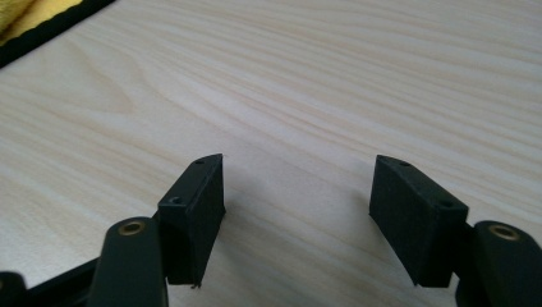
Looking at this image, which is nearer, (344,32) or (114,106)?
(114,106)

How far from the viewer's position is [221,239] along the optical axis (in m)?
0.103

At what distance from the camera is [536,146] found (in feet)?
0.399

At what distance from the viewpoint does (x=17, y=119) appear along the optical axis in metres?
0.130

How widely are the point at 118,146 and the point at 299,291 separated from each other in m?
0.096

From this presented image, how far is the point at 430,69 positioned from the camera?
0.145 metres

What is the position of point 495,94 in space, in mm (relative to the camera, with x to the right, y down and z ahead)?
(112, -29, 137)

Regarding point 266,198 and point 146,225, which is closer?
point 146,225

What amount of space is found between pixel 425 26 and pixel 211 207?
164mm

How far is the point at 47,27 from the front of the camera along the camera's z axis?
0.157m

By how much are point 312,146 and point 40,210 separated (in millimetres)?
113

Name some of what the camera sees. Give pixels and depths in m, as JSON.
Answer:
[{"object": "yellow cloth", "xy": [24, 15], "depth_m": 0.160}]

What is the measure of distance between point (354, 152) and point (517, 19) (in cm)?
14.3

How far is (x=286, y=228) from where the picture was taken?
0.344ft

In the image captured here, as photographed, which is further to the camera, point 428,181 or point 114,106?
point 114,106

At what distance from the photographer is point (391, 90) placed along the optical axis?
0.455 ft

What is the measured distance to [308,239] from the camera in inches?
4.04

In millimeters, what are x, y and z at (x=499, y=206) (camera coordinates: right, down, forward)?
(90, 21, 108)
